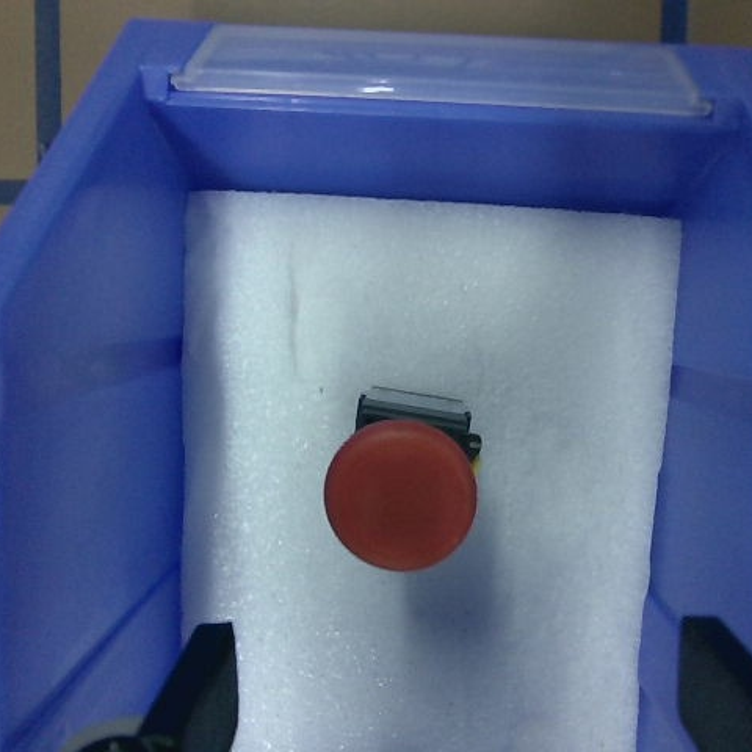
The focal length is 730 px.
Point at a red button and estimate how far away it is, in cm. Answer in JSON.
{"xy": [400, 481], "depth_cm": 17.7}
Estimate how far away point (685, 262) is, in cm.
24.3
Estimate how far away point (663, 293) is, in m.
0.249
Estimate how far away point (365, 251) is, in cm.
25.0
